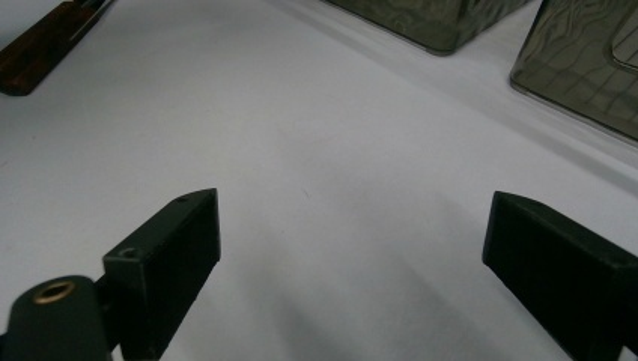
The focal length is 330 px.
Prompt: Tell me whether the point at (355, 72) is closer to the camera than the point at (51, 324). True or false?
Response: False

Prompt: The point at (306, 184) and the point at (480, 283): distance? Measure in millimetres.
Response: Around 80 mm, point to point.

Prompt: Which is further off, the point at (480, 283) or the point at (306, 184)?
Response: The point at (306, 184), I'd say.

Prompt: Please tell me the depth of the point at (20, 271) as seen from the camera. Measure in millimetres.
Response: I'd estimate 132 mm.

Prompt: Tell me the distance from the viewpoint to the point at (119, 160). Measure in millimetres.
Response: It's roughly 166 mm from the lens.

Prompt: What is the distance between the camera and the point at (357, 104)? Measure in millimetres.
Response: Around 180 mm.

